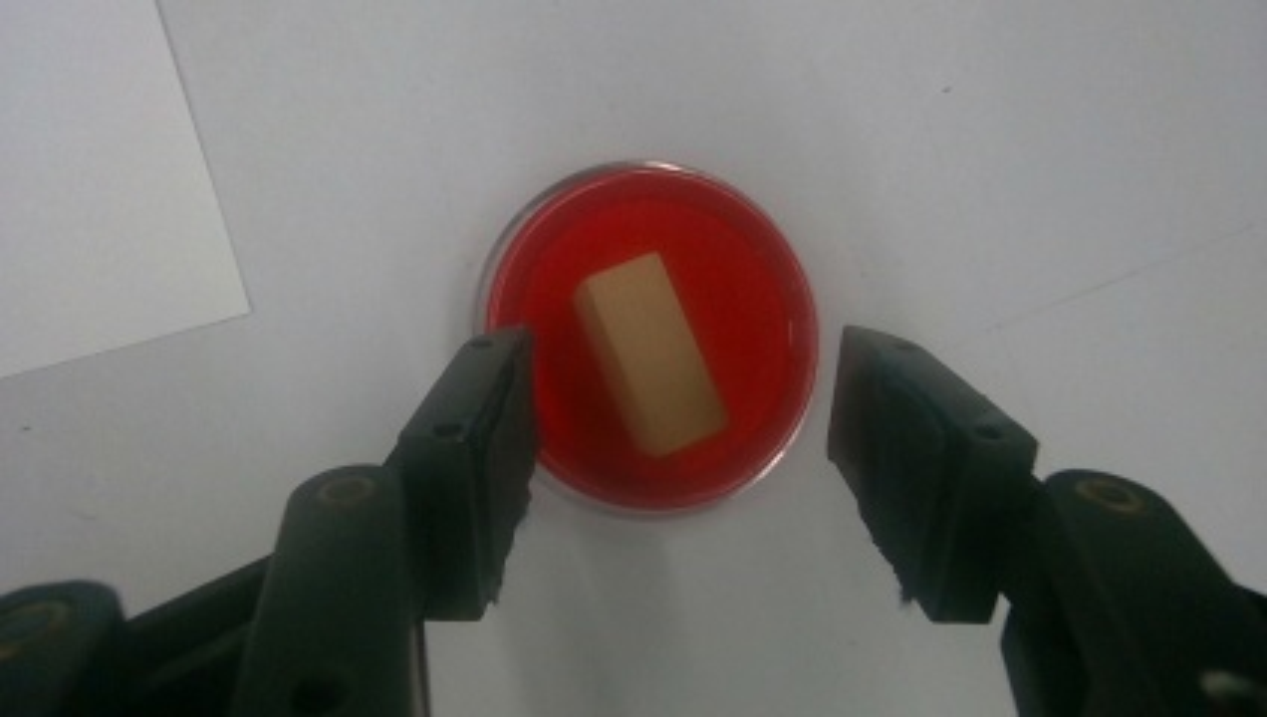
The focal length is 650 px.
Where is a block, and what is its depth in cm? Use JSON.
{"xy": [649, 354], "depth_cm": 11.9}
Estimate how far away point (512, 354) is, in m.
0.093
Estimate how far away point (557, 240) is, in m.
0.142
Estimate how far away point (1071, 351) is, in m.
0.187
